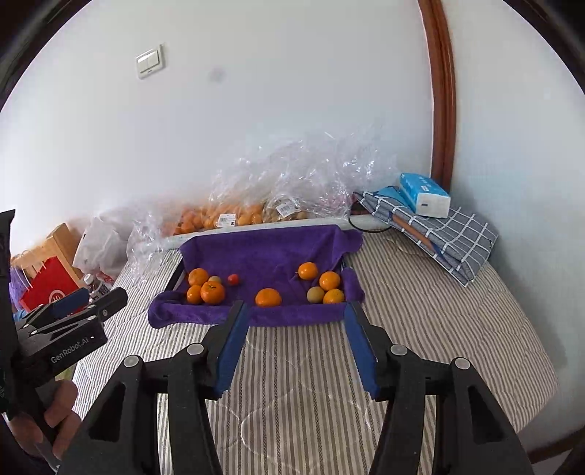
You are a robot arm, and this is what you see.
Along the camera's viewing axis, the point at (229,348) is 0.08 m out.
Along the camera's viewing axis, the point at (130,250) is 0.44 m out.
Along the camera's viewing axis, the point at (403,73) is 0.43 m out.
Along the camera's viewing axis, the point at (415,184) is 0.46 m out.
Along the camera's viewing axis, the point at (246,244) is 0.48 m out.
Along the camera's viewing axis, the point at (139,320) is 0.35 m out.
